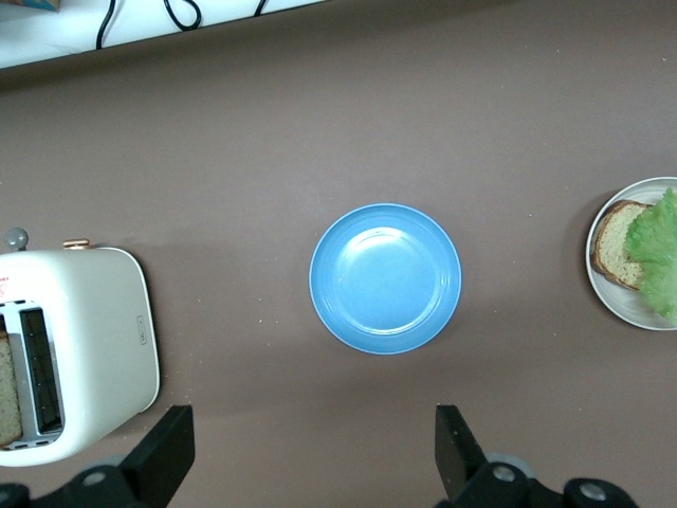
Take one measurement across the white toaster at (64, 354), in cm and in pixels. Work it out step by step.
True span: about 16.3 cm
Edge pixels: (11, 354), (157, 354)
Span in pixels = 157 - 11 = 146 px
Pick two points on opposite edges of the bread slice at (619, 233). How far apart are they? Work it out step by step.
True span: about 10.9 cm
Edge pixels: (615, 283), (623, 200)
Span in pixels = sqrt((623 - 615)^2 + (283 - 200)^2) = 83 px
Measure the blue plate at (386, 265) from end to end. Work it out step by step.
True span: about 19.9 cm
Edge pixels: (385, 203), (385, 354)
Span in pixels = 354 - 203 = 151 px
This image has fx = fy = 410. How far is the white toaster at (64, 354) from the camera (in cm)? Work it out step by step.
Depth = focal length * true span / span in pixels = 410 * 16.3 / 146 = 45.8 cm
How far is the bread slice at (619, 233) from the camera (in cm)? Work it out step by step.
Depth = focal length * true span / span in pixels = 410 * 10.9 / 83 = 53.8 cm
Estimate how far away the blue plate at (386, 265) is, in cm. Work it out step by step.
Depth = focal length * true span / span in pixels = 410 * 19.9 / 151 = 54.0 cm
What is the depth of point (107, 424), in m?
0.449
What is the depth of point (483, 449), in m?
0.560
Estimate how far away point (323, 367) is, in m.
0.567
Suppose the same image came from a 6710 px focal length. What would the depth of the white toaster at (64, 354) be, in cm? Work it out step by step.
Depth = focal length * true span / span in pixels = 6710 * 16.3 / 146 = 749.1 cm
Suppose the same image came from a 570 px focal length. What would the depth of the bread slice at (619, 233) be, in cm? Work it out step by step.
Depth = focal length * true span / span in pixels = 570 * 10.9 / 83 = 74.9 cm
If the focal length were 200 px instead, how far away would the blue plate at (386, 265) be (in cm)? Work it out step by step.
Depth = focal length * true span / span in pixels = 200 * 19.9 / 151 = 26.4 cm
